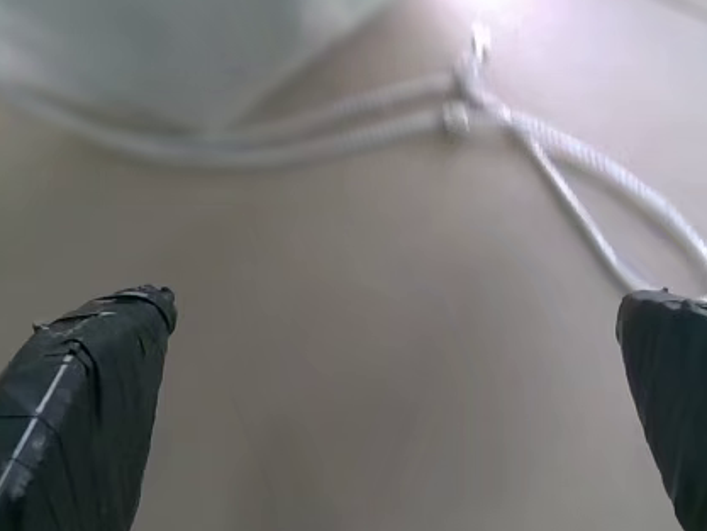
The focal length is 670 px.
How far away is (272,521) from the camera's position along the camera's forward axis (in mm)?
119

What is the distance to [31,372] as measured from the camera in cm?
6.8

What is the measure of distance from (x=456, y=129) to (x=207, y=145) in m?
0.074

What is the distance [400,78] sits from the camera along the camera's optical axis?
0.695 ft

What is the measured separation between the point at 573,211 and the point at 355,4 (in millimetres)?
104

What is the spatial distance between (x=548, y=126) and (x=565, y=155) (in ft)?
0.042

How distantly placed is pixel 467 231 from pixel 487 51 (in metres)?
0.077

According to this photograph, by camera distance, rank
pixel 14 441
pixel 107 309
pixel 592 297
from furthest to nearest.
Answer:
pixel 592 297
pixel 107 309
pixel 14 441

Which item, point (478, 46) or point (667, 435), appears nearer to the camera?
point (667, 435)

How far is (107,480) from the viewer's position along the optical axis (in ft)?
0.240

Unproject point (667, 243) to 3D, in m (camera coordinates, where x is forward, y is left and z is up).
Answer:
(0.179, -0.082, 0.006)

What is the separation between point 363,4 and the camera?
0.749 ft

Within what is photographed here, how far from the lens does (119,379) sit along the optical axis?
0.079 m

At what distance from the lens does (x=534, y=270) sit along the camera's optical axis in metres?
0.174

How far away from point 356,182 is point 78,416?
5.07 inches

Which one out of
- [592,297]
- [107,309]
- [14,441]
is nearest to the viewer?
[14,441]

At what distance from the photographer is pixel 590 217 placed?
18.3cm

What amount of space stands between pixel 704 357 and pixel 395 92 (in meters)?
0.145

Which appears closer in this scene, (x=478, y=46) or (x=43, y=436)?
(x=43, y=436)

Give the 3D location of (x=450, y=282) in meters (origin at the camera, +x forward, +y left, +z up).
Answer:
(0.169, -0.024, -0.004)

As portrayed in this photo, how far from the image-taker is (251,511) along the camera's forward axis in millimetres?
118

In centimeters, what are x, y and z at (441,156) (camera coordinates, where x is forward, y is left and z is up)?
(19.5, -2.5, 3.1)

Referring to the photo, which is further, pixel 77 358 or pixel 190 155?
pixel 190 155
